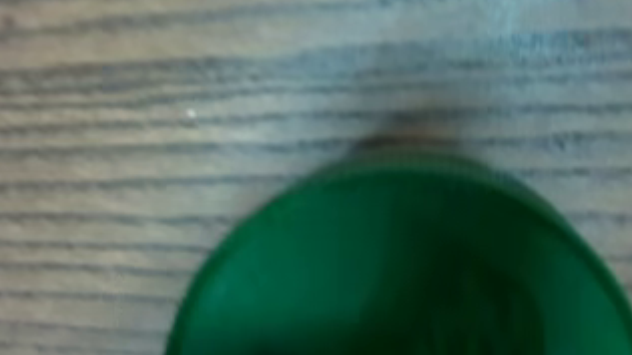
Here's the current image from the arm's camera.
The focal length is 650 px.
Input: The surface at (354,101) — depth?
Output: 16.6 centimeters, roughly.
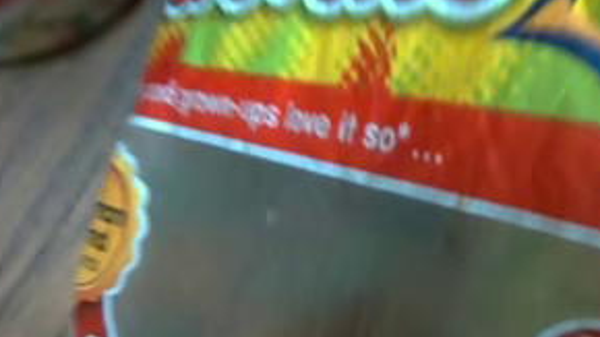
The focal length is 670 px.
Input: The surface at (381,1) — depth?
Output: 7.2 centimeters, roughly.
